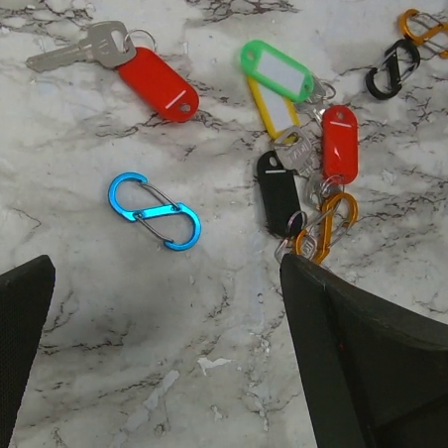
Suppose the robot wants the orange clip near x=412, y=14 dead centre in its view. Should it rotate the camera left or right?
right
To nest the red-tagged key near x=146, y=73 onto the orange clip, which horizontal direction must the red-tagged key near x=146, y=73 move as the camera sees it: left or right?
right
